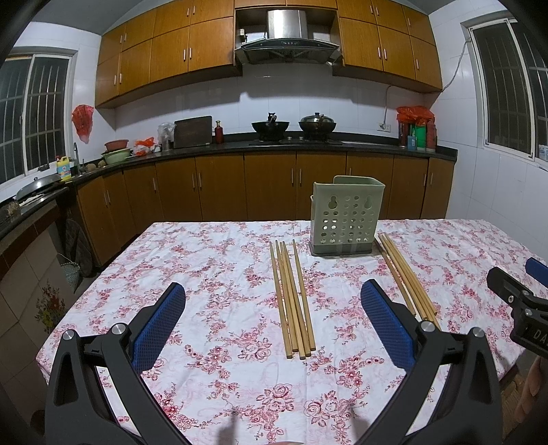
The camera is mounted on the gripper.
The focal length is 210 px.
[request] Depth to the table at <192, 260>, please. [meters]
[reply] 0.4 m
[request] Would the pale green perforated utensil holder at <345, 221> be farther from the viewpoint than the counter at <274, 147>?
[reply] No
[request] Between the table at <192, 260> and the counter at <274, 147>, how far is it (meters)?
[reply] 1.2 m
[request] Determine whether the point at <133, 188> is positioned at a distance of less than 3 m from the camera.
[reply] Yes
[request] Camera distance of the point at <120, 280> (meters)?
[reply] 0.3 m
[request] distance from camera to the point at <195, 211> (meters)?
[reply] 1.7 m
[request] Depth-wise, the point at <217, 136> or the point at <266, 175>: which comes first?
[reply] The point at <266, 175>
[request] Need the camera-distance difference: the point at <358, 84> minus the point at <352, 178>. [meters]
[reply] 1.3 m
